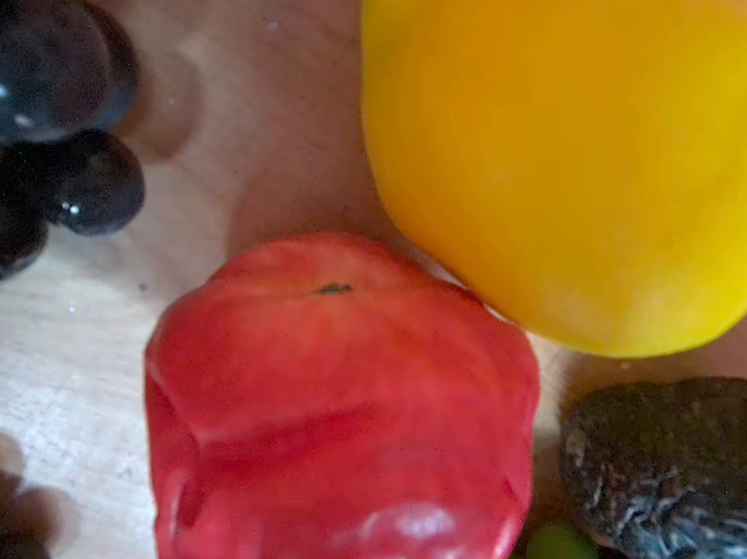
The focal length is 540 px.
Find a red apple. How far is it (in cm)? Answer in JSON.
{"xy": [341, 388], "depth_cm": 7.6}
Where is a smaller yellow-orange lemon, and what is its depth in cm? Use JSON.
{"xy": [593, 96], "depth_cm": 7.0}
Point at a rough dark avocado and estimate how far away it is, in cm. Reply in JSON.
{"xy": [727, 481], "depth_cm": 11.8}
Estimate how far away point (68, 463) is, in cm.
12.7
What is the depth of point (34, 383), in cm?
12.0
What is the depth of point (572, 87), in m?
0.070
